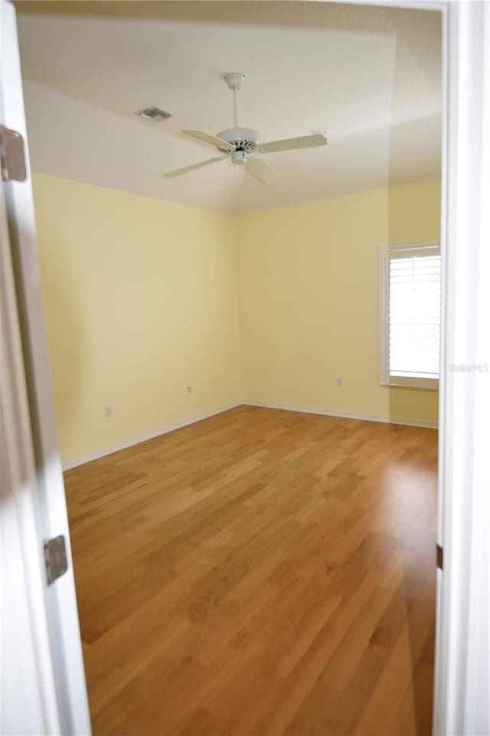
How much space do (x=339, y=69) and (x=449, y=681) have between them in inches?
124

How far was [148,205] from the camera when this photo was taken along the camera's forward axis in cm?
490

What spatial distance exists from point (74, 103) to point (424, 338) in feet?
12.8

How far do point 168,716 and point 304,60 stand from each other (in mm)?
3369

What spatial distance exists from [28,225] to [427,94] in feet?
11.2

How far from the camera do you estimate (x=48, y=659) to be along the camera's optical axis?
2.89 ft

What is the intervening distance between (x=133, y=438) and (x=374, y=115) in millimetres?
3818

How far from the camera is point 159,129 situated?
382 centimetres

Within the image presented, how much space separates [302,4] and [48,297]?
2.91 m

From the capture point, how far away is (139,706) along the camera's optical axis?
1.71 metres

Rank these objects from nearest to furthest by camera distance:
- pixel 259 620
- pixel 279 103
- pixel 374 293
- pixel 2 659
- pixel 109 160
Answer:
pixel 2 659
pixel 259 620
pixel 279 103
pixel 109 160
pixel 374 293

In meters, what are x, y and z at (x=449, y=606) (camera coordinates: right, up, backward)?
(0.43, -0.50, -0.93)

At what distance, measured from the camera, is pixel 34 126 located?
333 cm

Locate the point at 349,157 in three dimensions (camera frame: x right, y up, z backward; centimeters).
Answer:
(105, 210, -447)

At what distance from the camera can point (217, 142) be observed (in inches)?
112

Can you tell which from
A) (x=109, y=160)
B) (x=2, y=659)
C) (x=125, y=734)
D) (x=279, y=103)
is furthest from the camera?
(x=109, y=160)

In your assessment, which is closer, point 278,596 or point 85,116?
point 278,596

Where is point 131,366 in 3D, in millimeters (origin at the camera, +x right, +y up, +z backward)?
(-1222, 12, -4797)

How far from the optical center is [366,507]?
3207 millimetres

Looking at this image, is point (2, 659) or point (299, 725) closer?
point (2, 659)

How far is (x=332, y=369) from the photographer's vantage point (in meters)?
5.62

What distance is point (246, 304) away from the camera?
6.24 meters

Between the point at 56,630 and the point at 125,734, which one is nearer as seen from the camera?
the point at 56,630
